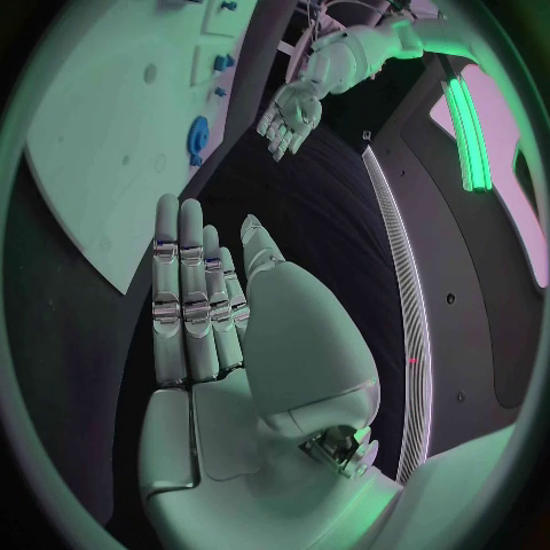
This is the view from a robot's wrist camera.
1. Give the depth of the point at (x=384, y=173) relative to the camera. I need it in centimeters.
Approx. 189.0 centimeters.
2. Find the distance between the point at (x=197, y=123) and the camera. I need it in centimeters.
Approx. 20.4 centimeters.
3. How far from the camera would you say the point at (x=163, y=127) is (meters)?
Approx. 0.141 meters.
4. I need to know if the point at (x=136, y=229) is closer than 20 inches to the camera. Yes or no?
Yes.
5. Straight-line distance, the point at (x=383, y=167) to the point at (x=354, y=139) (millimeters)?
Approx. 792 millimeters.
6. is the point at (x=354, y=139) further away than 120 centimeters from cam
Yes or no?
Yes.
